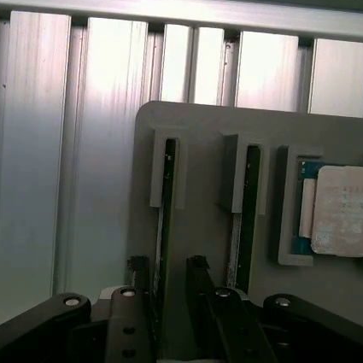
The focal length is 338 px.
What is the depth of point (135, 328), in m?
0.085
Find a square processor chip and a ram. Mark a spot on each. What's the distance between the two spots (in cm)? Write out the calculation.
Square processor chip: at (348, 210), depth ≈ 15.9 cm
Ram: at (167, 201), depth ≈ 14.9 cm
Gap in the image plane ≈ 8.7 cm
Depth gap = 15.9 - 14.9 = 1.0 cm
Straight-line distance = √(gap in the image plane² + depth gap²) = √(8.7² + 1.0²) = 8.8 cm
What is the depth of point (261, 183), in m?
0.148
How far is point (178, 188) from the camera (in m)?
0.150
